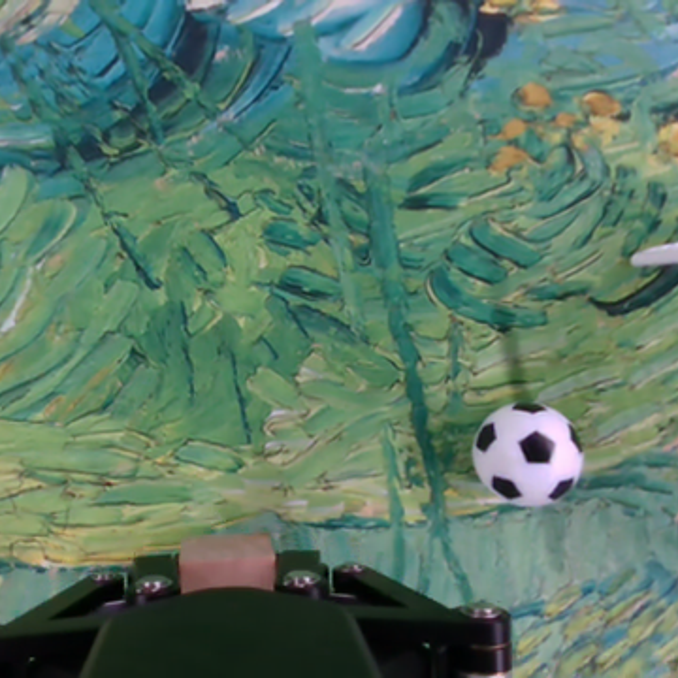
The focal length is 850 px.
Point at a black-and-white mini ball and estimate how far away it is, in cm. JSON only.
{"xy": [524, 445], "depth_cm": 28.1}
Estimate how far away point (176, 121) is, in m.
0.30
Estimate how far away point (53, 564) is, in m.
0.31
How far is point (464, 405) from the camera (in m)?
0.31
